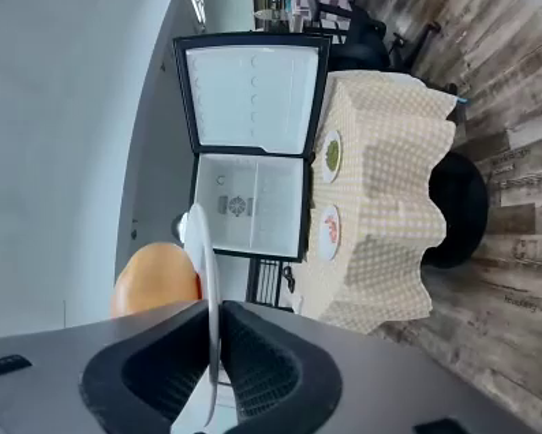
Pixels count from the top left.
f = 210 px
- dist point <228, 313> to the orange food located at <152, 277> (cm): 6
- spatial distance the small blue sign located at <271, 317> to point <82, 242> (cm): Not in the image.
